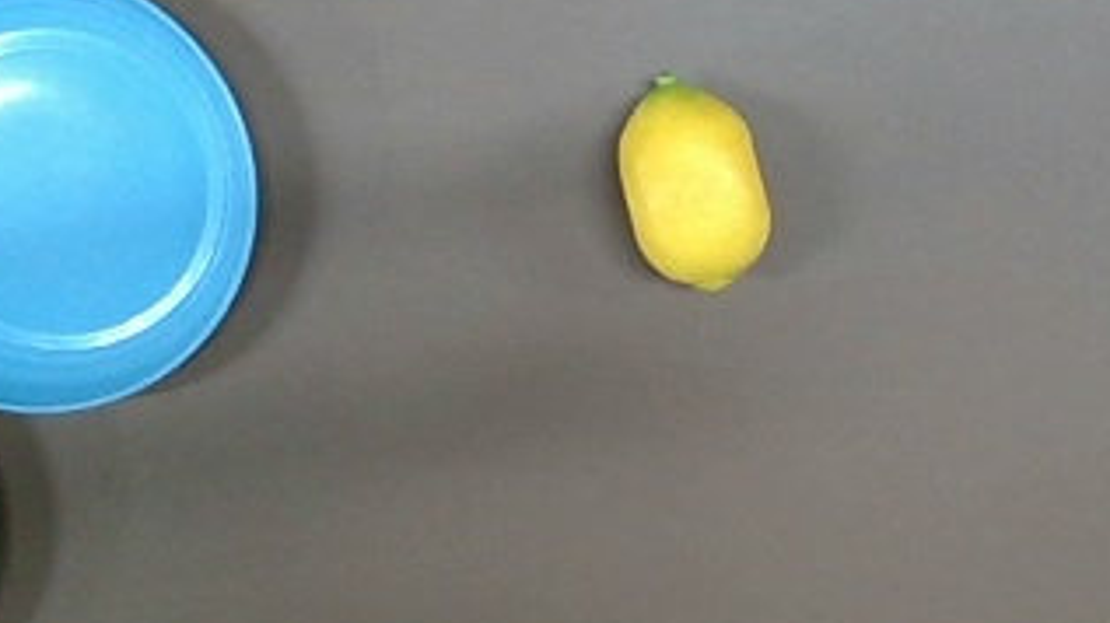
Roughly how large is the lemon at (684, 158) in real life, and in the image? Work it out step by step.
Actual span ~ 9.2 cm
Edge pixels: (662, 80), (722, 288)
Span in the image = sqrt((722 - 662)**2 + (288 - 80)**2) = 216 px
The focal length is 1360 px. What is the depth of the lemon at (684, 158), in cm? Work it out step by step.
Depth = focal length * actual span / span in the image = 1360 * 9.2 / 216 = 57.9 cm
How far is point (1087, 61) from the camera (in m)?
0.610
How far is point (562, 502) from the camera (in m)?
0.632
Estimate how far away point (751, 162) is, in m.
0.563
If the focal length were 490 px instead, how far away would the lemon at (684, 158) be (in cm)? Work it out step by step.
Depth = focal length * actual span / span in the image = 490 * 9.2 / 216 = 20.9 cm
